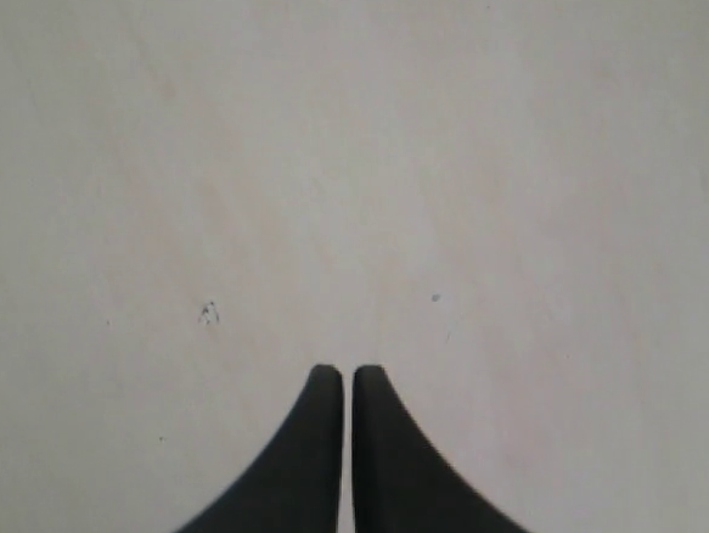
Measured in 3D, the distance from the point at <450, 45> to the point at <631, 327> is 0.202 m.
Between the point at <467, 218> and the point at <178, 127>, the distance is 0.162 m.
Depth comparison of the point at <585, 184> and the point at <178, 127>: the farther is the point at <585, 184>.
The actual distance between the point at <585, 184> and the point at <380, 253> is close to 0.128 m.
The point at <502, 158> sits 0.335 m from the camera.
The point at <450, 45> is at a depth of 0.319 m.
